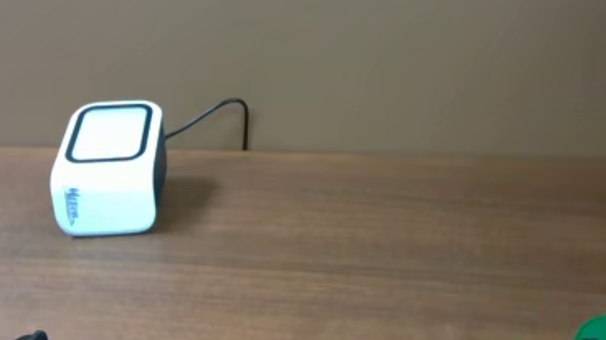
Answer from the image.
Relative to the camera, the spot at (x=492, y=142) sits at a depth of 24.2 in.
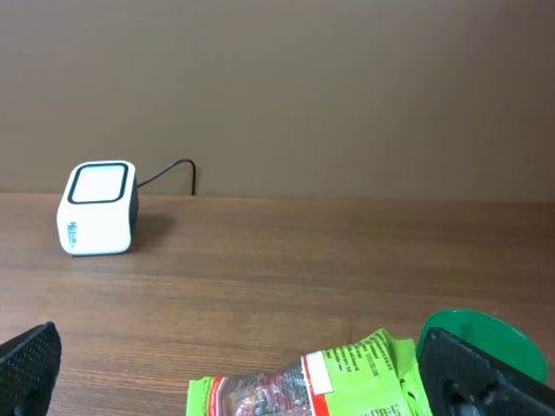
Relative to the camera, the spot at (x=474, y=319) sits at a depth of 10.1 in.
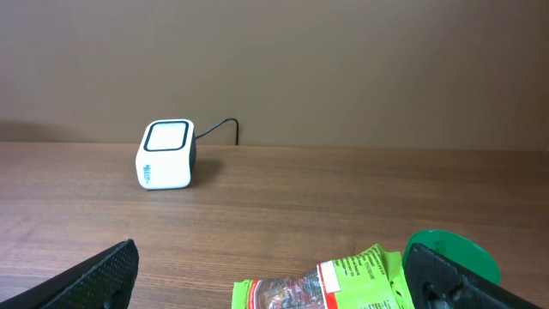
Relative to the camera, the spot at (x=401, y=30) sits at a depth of 20.2 in.
